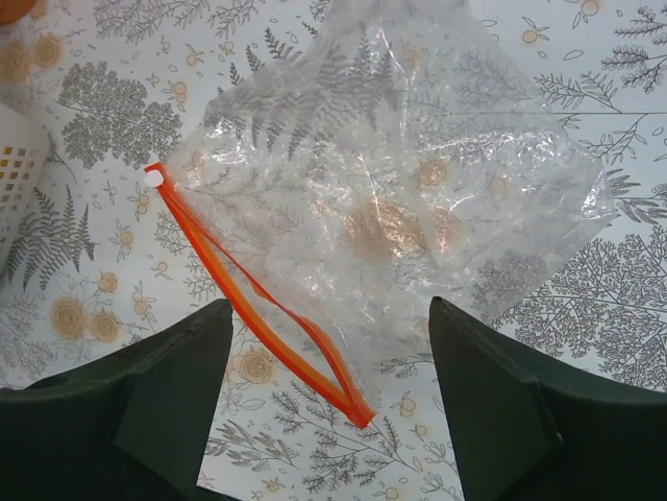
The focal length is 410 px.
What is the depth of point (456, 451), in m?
0.12
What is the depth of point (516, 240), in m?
0.27
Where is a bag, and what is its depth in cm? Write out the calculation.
Position in the image: (388, 167)
Edges: (273, 63), (485, 318)
Span in the image = sqrt((485 - 273)^2 + (318 - 63)^2) = 332 px
True span: about 24.1 cm
Distance from the camera = focal length * true span / span in the image = 410 * 24.1 / 332 = 29.8 cm
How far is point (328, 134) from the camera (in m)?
0.30
